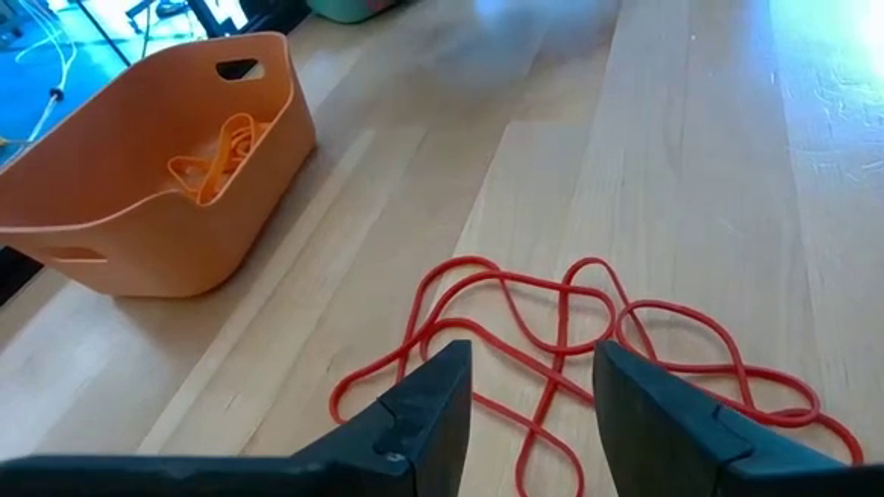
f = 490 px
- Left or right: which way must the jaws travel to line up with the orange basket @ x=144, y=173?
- Left.
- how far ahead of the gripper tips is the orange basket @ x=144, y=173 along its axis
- 0.185 metres.
